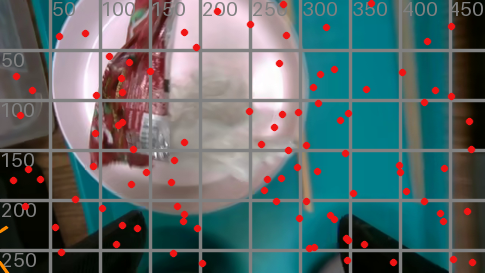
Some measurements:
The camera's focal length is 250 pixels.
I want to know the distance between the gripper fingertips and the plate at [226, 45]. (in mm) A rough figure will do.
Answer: 152
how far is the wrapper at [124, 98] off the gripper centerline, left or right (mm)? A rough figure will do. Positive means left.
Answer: 87
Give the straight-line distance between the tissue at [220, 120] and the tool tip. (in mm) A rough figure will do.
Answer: 127
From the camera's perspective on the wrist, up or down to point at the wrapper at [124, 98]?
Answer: up
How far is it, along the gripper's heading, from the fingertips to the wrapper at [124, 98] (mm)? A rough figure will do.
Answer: 104
